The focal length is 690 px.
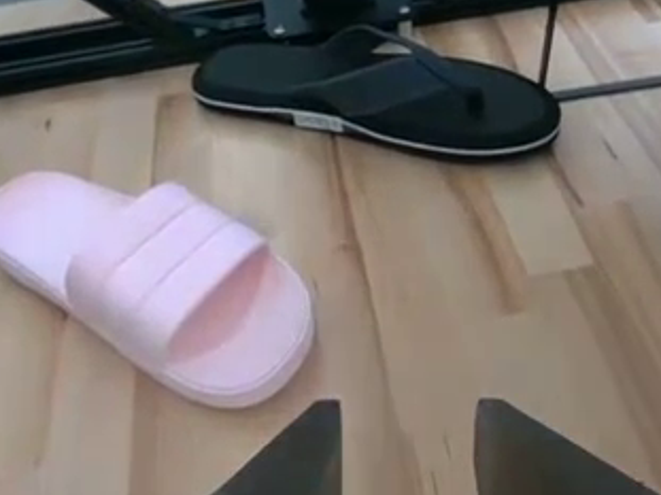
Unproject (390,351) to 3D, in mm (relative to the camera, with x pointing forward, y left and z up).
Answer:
(378, -33, -58)

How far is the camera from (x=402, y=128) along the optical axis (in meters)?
0.486

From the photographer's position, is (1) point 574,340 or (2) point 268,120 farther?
(2) point 268,120

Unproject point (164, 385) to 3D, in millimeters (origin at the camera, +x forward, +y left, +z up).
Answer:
(379, 92, -77)

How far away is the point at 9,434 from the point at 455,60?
405 mm

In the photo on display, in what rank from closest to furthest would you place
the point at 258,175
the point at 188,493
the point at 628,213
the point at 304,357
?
the point at 188,493 → the point at 304,357 → the point at 628,213 → the point at 258,175

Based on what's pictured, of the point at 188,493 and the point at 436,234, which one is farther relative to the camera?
the point at 436,234

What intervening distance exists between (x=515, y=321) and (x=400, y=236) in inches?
3.81

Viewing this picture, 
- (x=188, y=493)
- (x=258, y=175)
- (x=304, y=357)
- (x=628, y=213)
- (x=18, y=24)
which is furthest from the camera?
(x=18, y=24)

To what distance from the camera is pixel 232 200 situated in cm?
48.5

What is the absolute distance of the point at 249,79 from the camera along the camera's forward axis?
552mm

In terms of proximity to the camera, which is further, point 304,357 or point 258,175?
point 258,175

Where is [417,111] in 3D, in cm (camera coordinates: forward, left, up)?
(47.5, -6.0, 9.2)

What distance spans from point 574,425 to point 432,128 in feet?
0.755

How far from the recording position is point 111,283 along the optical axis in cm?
35.9

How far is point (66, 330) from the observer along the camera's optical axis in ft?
1.368

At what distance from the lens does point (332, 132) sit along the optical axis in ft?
1.730

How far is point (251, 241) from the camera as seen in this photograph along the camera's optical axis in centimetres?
39.1

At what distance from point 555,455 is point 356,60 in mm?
485

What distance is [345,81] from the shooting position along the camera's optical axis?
1.557 feet

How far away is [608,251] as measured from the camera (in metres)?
0.411

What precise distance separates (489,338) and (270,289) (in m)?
0.125

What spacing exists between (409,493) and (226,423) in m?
0.103
